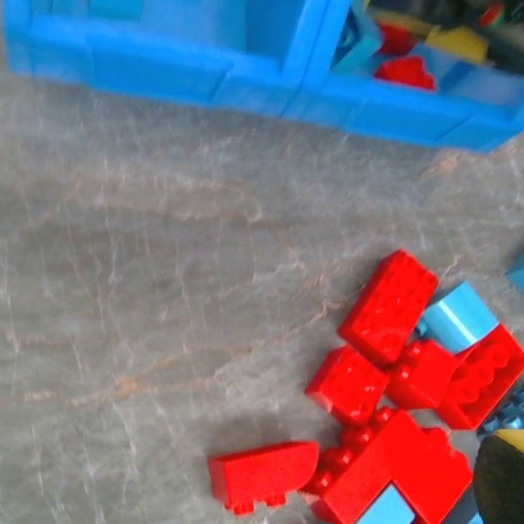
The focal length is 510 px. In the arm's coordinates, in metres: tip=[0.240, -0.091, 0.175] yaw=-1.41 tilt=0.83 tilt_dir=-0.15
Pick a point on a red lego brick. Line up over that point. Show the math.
Red lego brick: pixel (256, 475)
Where the gripper would land: (128, 445)
Gap right in the image ~ 0.055 m
Gap up in the image ~ -0.014 m
Image right, in the arm's axes = (cos(yaw), sin(yaw)) = (cos(-1.41), sin(-1.41)) = (0.160, -0.987)
Image up, in the arm's axes = (-sin(yaw), cos(yaw)) = (0.987, 0.160)
Move = gap right * image right + gap up * image up = 0.055 * (0.160, -0.987) + (-0.014) * (0.987, 0.160) = (-0.005, -0.057) m
Goal = tip + move = (0.240, -0.091) + (-0.005, -0.057) = (0.235, -0.148) m
Distance to move = sqrt((-0.005)**2 + (-0.057)**2) = 0.057 m
Lined up before moving (within 0.02 m)? 0.057 >= 0.02, so no
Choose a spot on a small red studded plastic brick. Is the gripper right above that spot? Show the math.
Small red studded plastic brick: pixel (379, 323)
Where the gripper would land: (128, 445)
Gap right in the image ~ 0.134 m
Gap up in the image ~ 0.063 m
Image right, in the arm's axes = (cos(yaw), sin(yaw)) = (cos(-1.41), sin(-1.41)) = (0.160, -0.987)
Image up, in the arm's axes = (-sin(yaw), cos(yaw)) = (0.987, 0.160)
Move = gap right * image right + gap up * image up = 0.134 * (0.160, -0.987) + 0.063 * (0.987, 0.160) = (0.084, -0.122) m
Goal = tip + move = (0.240, -0.091) + (0.084, -0.122) = (0.324, -0.213) m
Distance to move = sqrt(0.084**2 + (-0.122)**2) = 0.148 m
Lined up (within 0.02 m)? 0.148 >= 0.02, so no
